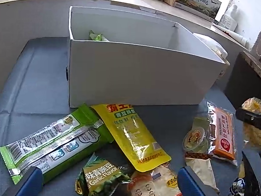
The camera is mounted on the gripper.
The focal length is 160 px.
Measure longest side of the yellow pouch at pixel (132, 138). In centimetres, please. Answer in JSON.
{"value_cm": 11.4}

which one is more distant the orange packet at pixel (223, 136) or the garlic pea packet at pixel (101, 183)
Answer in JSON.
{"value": "orange packet"}

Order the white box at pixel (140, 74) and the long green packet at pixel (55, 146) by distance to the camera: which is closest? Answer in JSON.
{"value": "long green packet"}

